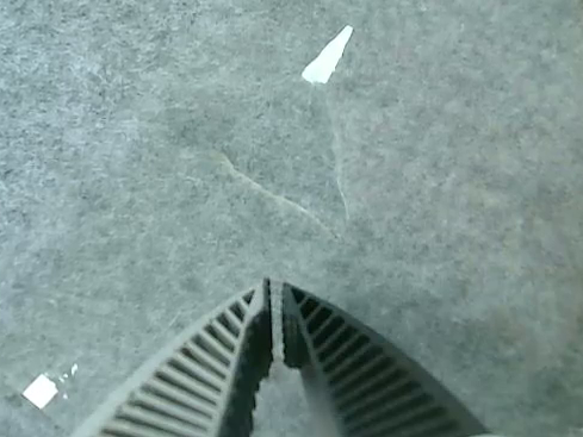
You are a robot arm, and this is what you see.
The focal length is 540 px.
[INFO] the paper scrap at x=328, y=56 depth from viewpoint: 0.178 m
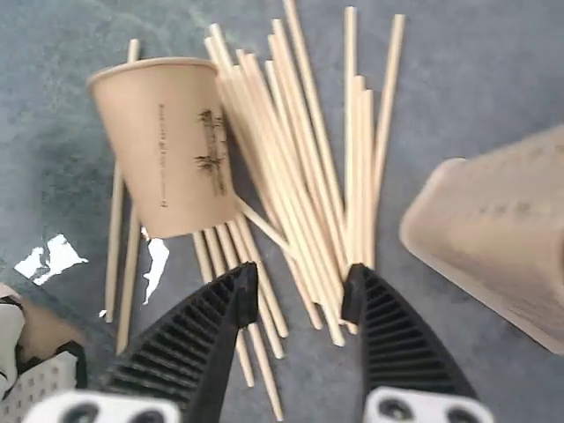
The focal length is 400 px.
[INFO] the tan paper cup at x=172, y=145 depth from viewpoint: 0.202 m
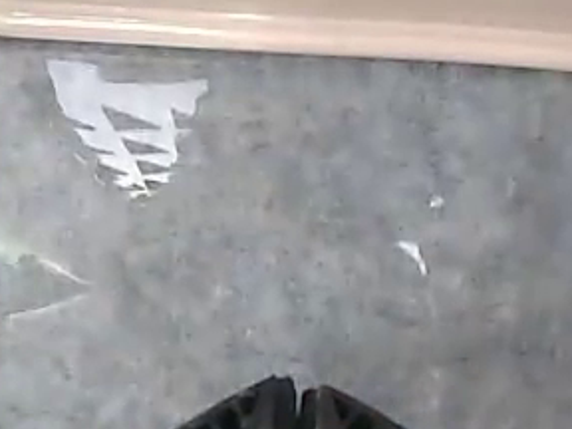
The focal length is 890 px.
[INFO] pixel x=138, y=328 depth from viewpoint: 0.160 m
